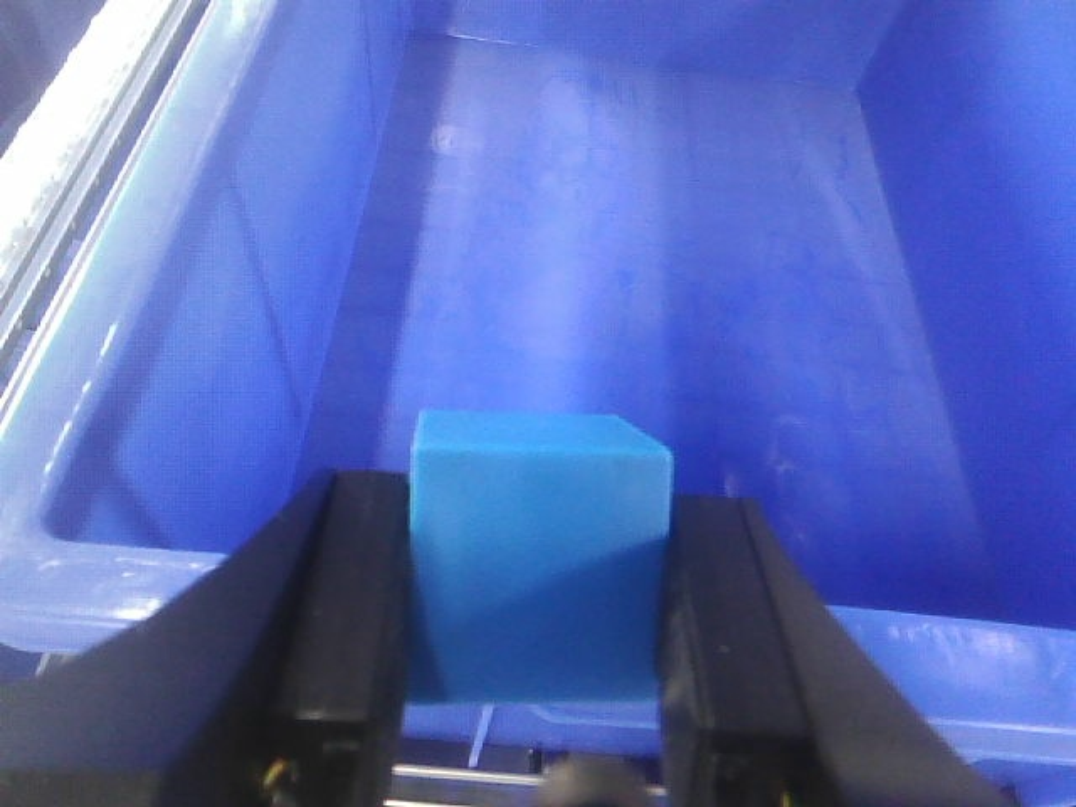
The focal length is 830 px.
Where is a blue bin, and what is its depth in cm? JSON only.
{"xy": [767, 231], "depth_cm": 47.0}
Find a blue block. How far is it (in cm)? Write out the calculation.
Pixel: (540, 511)
Edges: (414, 555), (661, 561)
Span in pixels = √((661 - 414)² + (561 - 555)²) = 247 px
Actual span ≈ 3.0 cm
Depth = focal length · actual span / span in pixels = 830 · 3.0 / 247 = 10.1 cm
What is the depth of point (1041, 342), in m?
0.35
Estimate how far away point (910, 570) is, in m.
0.36
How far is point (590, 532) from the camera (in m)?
0.10
